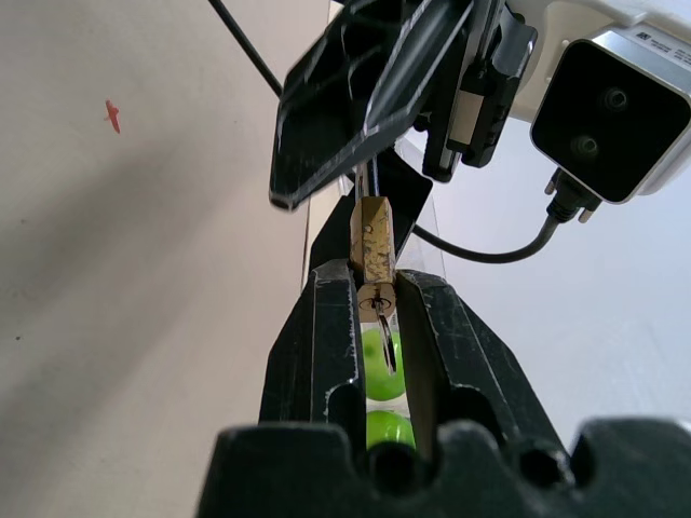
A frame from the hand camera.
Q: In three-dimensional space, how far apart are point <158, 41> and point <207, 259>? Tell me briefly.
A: 12.8 centimeters
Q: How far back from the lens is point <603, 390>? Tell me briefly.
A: Roughly 55.3 centimeters from the viewpoint.
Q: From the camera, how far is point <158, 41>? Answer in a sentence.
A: It's about 24.0 centimeters away.
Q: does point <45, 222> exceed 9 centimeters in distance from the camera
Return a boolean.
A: True
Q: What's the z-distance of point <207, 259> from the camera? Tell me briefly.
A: Depth: 26.0 centimeters.
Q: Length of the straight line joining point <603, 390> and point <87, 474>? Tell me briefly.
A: Around 59.7 centimeters, point to point.
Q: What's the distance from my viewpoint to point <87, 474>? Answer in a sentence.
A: Point <87, 474> sits about 16.6 centimeters away.
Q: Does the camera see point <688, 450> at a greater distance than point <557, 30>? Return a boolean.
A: False
